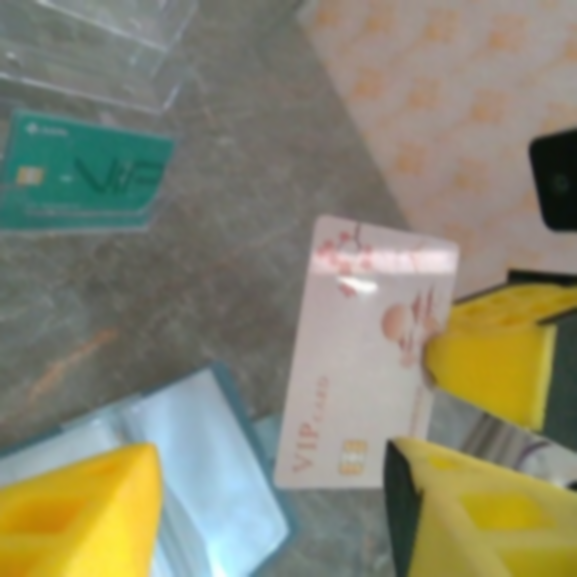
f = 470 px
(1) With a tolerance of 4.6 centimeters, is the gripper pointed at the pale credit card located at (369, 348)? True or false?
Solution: true
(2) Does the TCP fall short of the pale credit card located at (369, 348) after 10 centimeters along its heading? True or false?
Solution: false
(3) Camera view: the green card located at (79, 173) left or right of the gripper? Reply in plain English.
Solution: Left, judging by the image.
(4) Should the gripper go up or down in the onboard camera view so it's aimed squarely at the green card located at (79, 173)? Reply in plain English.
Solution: Up, toward the green card located at (79, 173).
